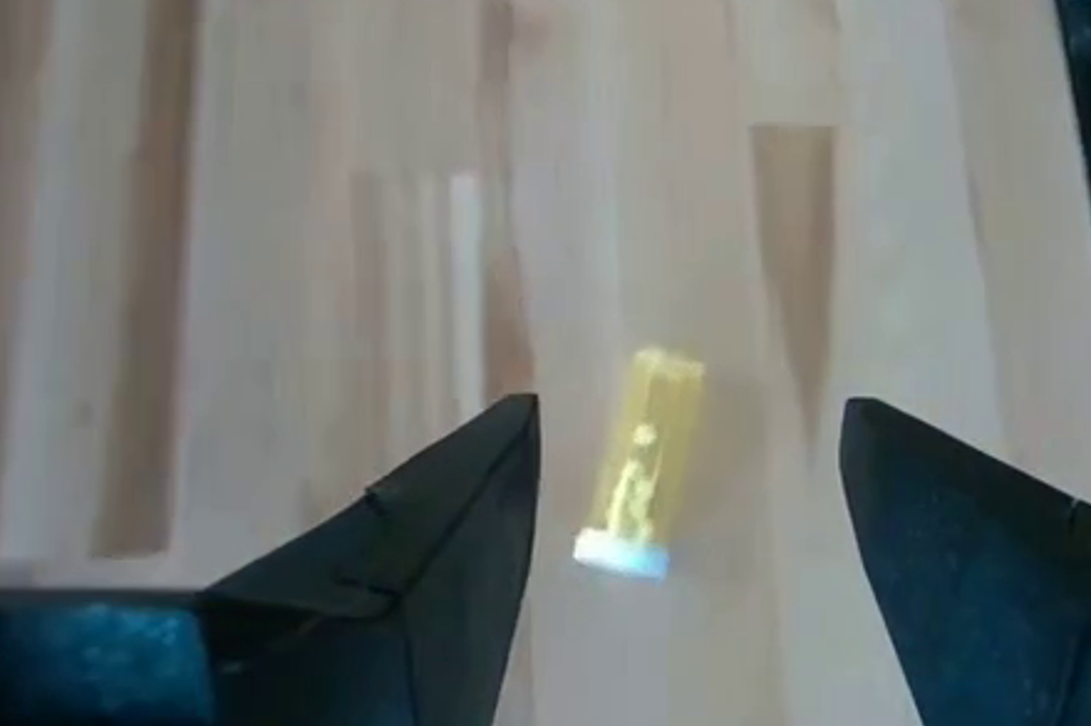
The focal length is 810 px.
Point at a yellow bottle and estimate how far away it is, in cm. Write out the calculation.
Pixel: (618, 546)
Endpoints: (617, 570), (672, 352)
Size in the image = √((672 − 617)² + (570 − 352)²) = 225 px
True size ≈ 6.9 cm
Depth = focal length × true size ÷ size in the image = 810 × 6.9 ÷ 225 = 24.8 cm
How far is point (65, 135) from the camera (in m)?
0.24
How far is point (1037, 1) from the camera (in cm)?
31.6
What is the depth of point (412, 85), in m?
0.26
